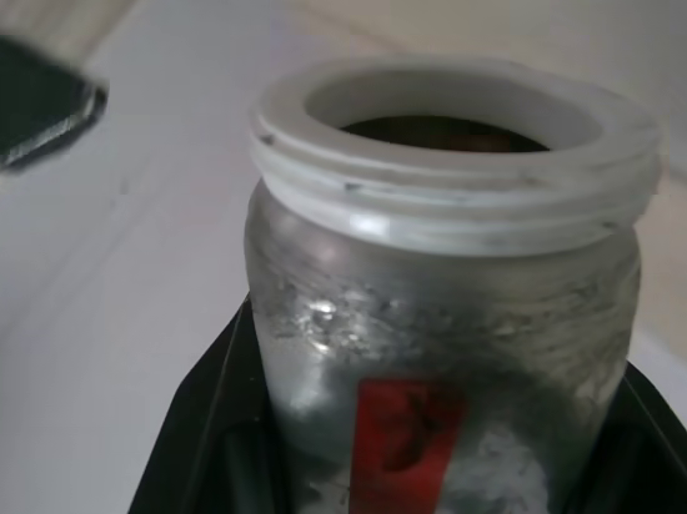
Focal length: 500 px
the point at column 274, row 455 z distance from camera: 2.5 inches
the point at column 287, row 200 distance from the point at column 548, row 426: 1.6 inches
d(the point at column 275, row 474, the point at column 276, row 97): 1.9 inches
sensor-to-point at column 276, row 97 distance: 2.4 inches
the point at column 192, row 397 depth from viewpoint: 2.5 inches
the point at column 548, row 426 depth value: 2.2 inches
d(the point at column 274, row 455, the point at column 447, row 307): 1.2 inches
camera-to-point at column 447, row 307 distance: 2.1 inches
